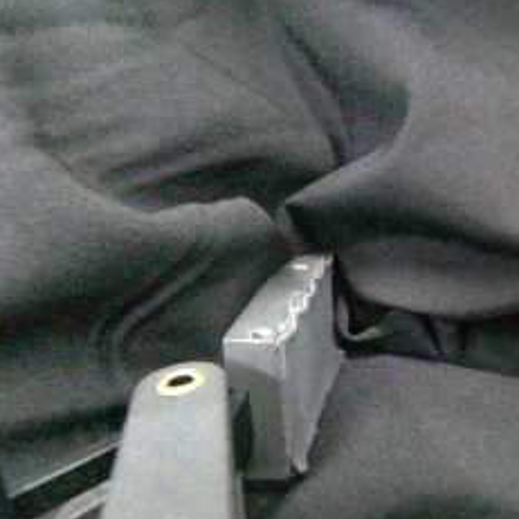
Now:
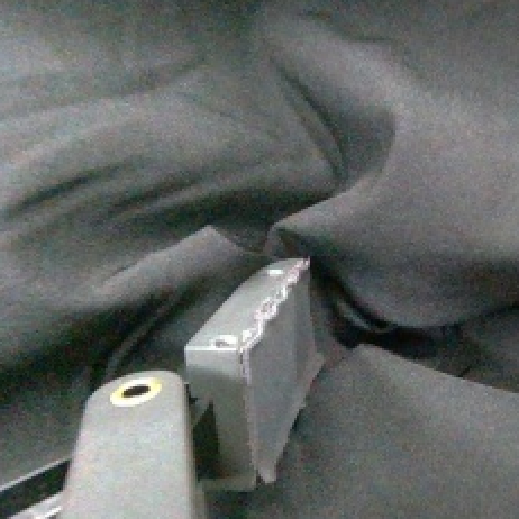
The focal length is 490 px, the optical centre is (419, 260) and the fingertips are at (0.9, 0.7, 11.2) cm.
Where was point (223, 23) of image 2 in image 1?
out of view
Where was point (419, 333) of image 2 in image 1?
[425, 332]
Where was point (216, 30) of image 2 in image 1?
out of view
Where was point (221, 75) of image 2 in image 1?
[222, 29]
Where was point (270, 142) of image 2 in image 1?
[274, 109]
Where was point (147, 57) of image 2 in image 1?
[143, 0]
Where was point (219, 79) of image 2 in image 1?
[220, 34]
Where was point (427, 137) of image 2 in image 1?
[444, 116]
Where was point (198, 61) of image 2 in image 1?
[198, 11]
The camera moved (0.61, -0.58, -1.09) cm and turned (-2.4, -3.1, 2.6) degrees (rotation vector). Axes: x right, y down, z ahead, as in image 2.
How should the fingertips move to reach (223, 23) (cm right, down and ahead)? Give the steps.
In image 1: out of view, so can't triangulate
Depth by eye: about 10.0 cm
Right of the camera = (x - centre x) * depth / focal length = (223 - 419) * 10.0 / 490 = -4.0 cm
Down from the camera = (y - centre y) * depth / focal length = (23 - 260) * 10.0 / 490 = -4.8 cm
Offset = (right, down, depth) - fingertips = (-4.0, -4.8, 10.0) - (0.9, 0.7, 11.2) = (-4.9, -5.5, -1.2) cm
Would closing now pinch that exact spot? no
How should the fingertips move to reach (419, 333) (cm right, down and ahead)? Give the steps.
In image 1: (425, 332)
Lens distortion: small
Without the rotation = (425, 332) rotated by (2.4, 3.1, -2.6) degrees = (454, 310)
Parallax in x = 454 - 419 = 35 px
Pixels from centre = 454 - 419 = 35 px
Depth = (focal length * move right - pixels from centre * move ahead) / parallax = (490 * 0.61 - 35 * (-1.09)) / 35 = (298.9 - (-38.15)) / 35 = 337.05 / 35 = 9.6 cm
Right of the camera = (x - centre x) * depth / focal length = (419 - 419) * 9.6 / 490 = 0.0 cm
Down from the camera = (y - centre y) * depth / focal length = (333 - 260) * 9.6 / 490 = 1.4 cm
Offset = (right, down, depth) - fingertips = (0.0, 1.4, 9.6) - (0.9, 0.7, 11.2) = (-0.9, 0.7, -1.6) cm
Would closing now pinch that exact spot? yes
